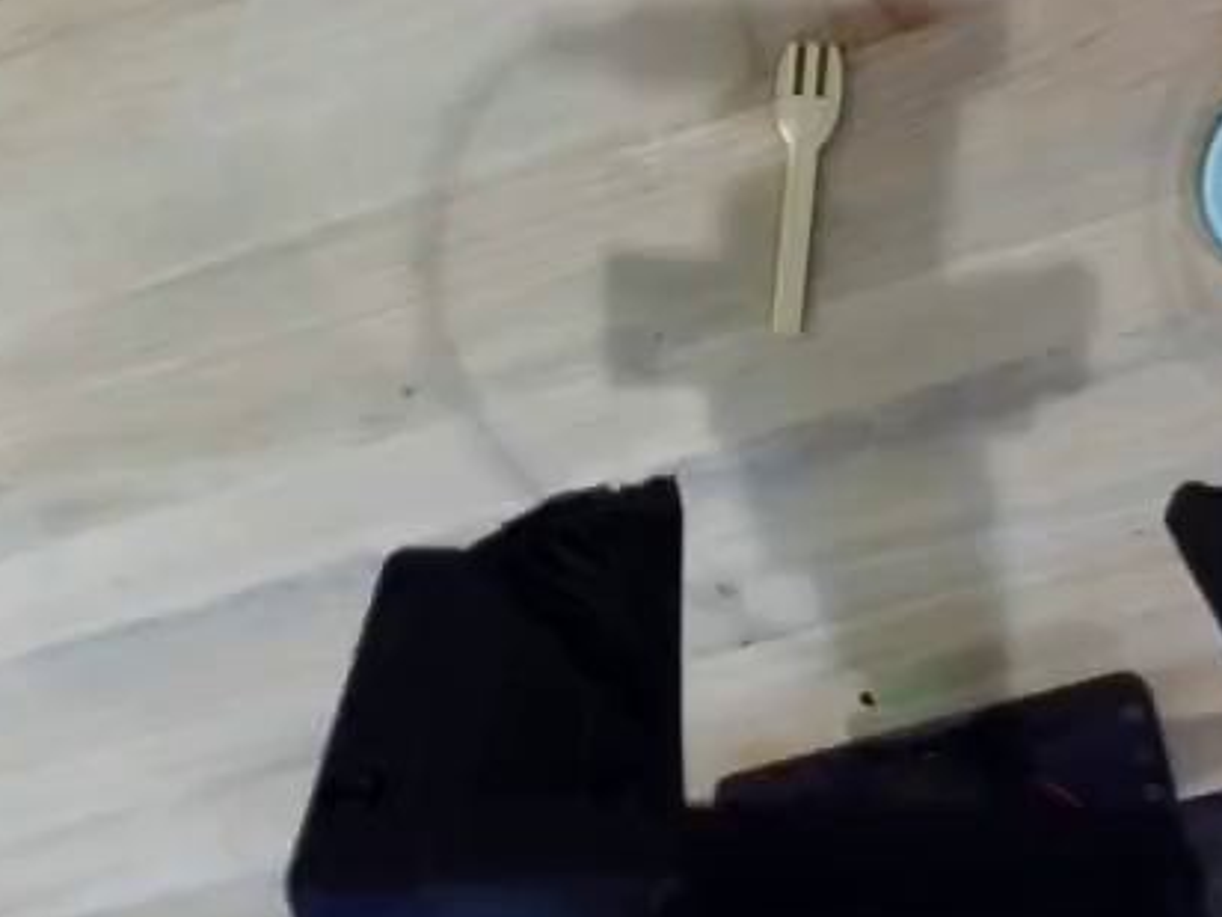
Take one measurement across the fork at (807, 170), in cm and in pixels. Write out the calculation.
True span: about 10.7 cm
Endpoints: (805, 319), (809, 43)
Span in pixels = sqrt((809 - 805)^2 + (319 - 43)^2) = 276 px
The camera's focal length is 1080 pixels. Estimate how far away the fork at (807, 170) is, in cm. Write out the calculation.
Distance from the camera = focal length * true span / span in pixels = 1080 * 10.7 / 276 = 41.9 cm
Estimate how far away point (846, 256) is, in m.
0.437
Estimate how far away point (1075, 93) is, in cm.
41.8
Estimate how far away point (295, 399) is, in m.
0.463
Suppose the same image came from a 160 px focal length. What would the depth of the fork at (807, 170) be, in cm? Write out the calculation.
Distance from the camera = focal length * true span / span in pixels = 160 * 10.7 / 276 = 6.2 cm
